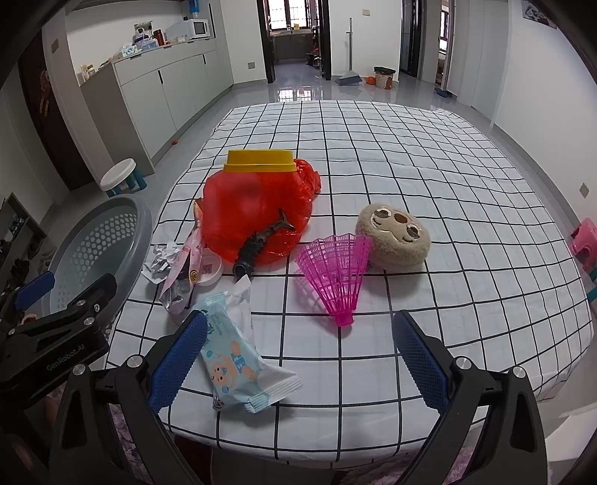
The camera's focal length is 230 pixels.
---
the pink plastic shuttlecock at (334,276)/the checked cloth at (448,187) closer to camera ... pink plastic shuttlecock
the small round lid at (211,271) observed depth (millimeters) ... 212
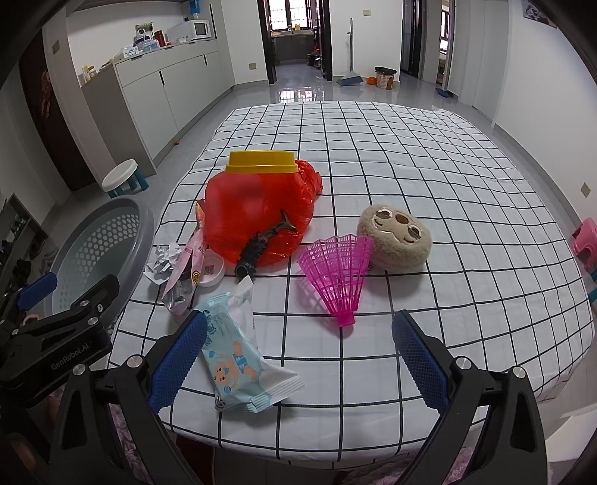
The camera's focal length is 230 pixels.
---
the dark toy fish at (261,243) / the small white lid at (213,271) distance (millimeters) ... 56
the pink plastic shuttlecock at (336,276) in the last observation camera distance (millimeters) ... 184
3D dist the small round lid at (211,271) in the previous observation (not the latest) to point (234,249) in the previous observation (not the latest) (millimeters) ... 31
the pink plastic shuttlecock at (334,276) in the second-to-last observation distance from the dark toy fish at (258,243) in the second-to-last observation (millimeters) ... 78
